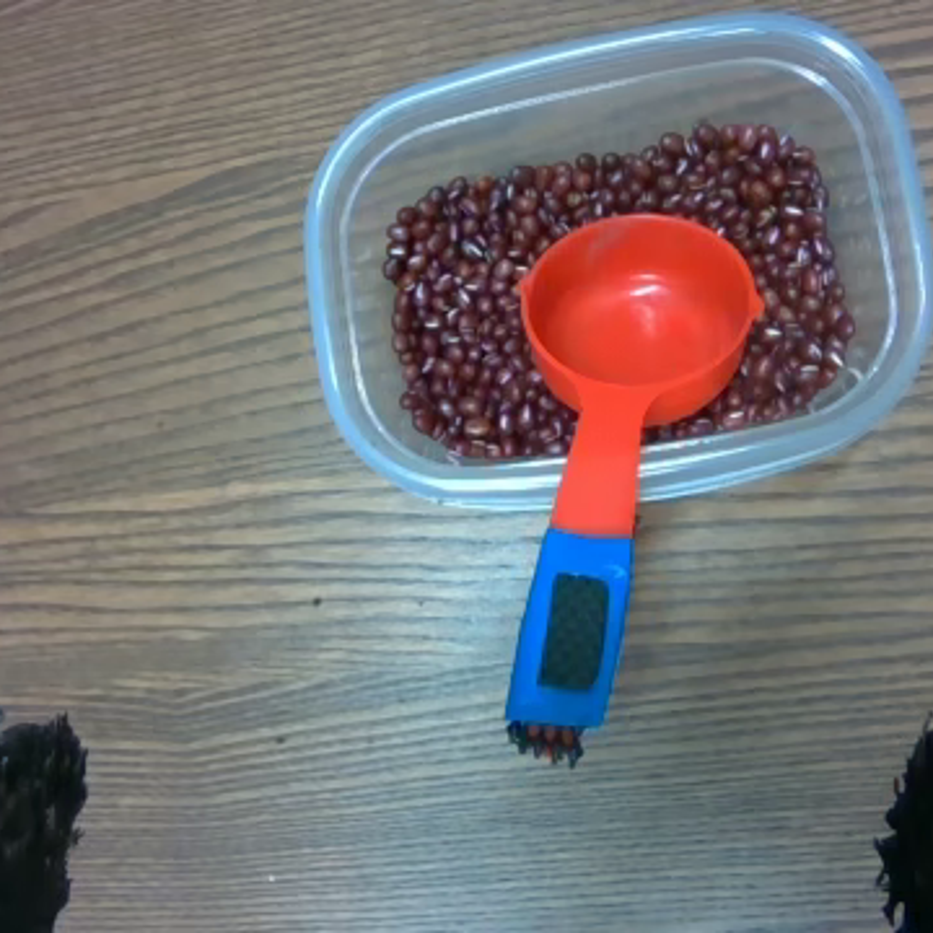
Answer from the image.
How big is the gap between the gripper tips and the orange scoop located at (x=636, y=322)?
approximately 7.3 in
